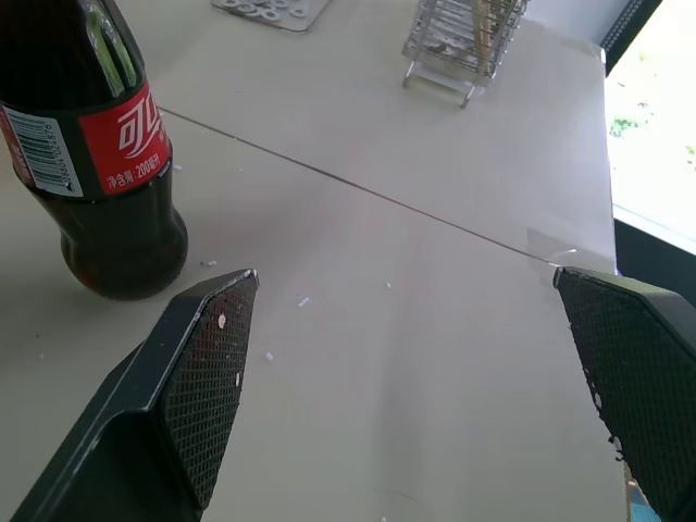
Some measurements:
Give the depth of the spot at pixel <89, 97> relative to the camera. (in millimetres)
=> 137 millimetres
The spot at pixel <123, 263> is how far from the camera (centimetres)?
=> 20.1 centimetres
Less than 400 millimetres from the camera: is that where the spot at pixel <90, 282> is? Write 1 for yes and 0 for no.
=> 1
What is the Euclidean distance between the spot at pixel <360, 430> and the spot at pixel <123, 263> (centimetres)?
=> 13.9 centimetres
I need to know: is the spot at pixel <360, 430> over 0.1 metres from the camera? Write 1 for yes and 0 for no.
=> 1
